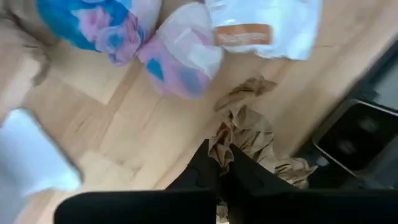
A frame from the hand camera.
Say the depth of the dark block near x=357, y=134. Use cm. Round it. About 13 cm
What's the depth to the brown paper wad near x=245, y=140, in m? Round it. About 0.12 m
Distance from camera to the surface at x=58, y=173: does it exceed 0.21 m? No
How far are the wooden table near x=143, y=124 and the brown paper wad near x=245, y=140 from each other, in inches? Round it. About 3 in
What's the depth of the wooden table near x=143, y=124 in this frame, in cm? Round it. About 14 cm
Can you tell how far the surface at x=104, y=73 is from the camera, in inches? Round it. About 5 in
